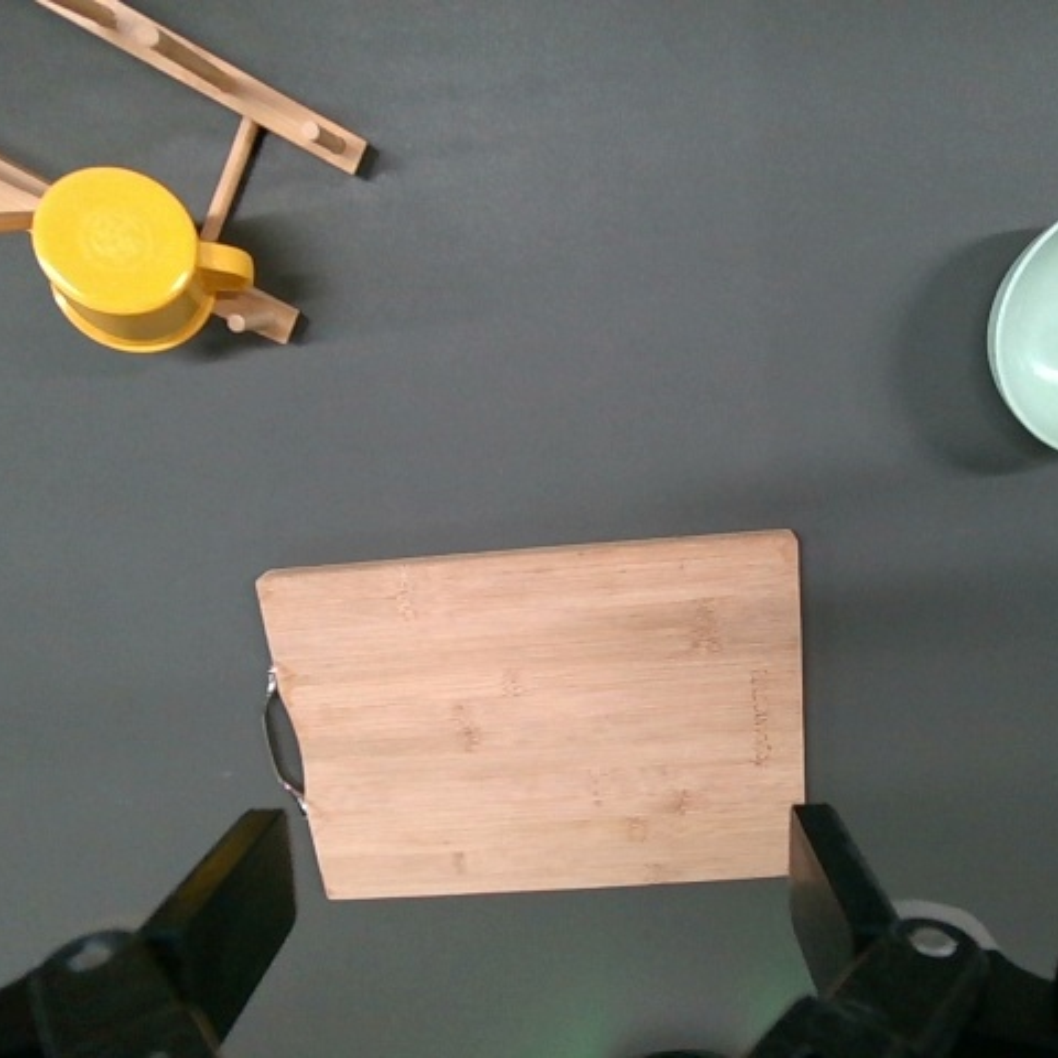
the cutting board at pixel (x=549, y=717), width
a) 0.33 m
b) 0.69 m

a)

How far is the cutting board at pixel (x=549, y=717) from where the picture was taken?
a) 0.55 m
b) 0.19 m
c) 0.38 m
d) 0.27 m

a)

